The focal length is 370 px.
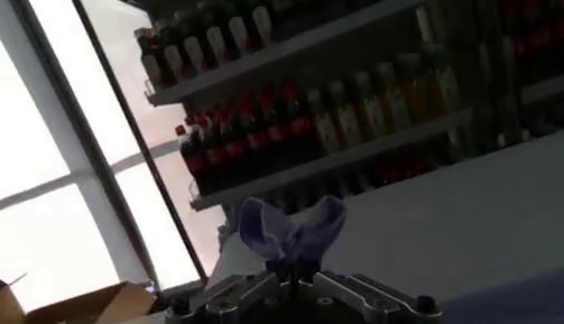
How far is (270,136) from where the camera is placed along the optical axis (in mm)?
1140

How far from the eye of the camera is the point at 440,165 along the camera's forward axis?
3.855 feet

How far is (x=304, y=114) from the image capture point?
3.691 ft

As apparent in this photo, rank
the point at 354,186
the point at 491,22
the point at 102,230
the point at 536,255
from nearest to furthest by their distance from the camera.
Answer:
the point at 536,255 < the point at 491,22 < the point at 354,186 < the point at 102,230

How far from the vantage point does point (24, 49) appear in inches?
70.23

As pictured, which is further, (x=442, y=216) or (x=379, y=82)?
(x=379, y=82)

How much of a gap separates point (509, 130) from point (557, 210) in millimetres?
663

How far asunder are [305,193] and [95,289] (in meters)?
1.628

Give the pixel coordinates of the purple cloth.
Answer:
(290,231)

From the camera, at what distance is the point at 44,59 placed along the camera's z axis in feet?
5.803

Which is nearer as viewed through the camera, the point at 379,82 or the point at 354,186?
the point at 379,82

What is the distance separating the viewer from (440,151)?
4.145 feet

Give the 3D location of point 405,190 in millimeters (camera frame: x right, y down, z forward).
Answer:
(188, 43, 572)

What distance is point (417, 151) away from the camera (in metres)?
1.313

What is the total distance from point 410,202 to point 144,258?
1.860 m

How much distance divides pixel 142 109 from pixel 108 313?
3.827ft

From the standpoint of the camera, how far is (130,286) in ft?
6.775

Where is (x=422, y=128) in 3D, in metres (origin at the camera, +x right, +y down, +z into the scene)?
(0.403, -0.096, 1.085)
